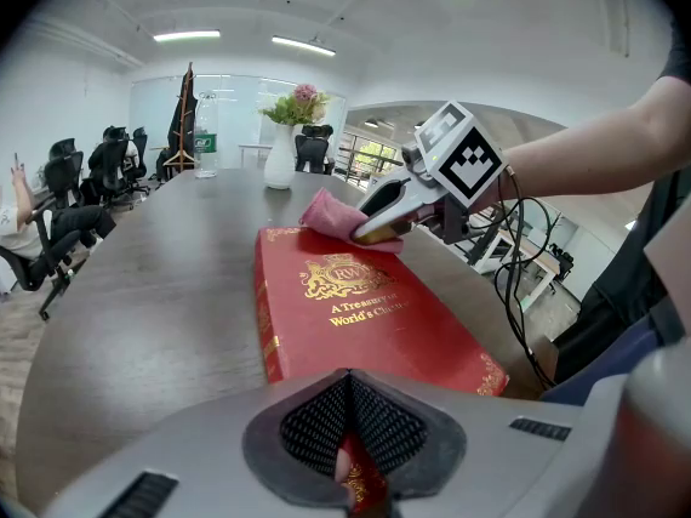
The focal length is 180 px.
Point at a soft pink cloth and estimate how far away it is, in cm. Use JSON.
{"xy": [326, 215], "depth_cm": 20.9}
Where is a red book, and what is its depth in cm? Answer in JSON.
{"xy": [335, 303], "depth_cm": 15.8}
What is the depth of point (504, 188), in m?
0.18
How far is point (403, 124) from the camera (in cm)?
427.6
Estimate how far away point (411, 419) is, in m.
0.06
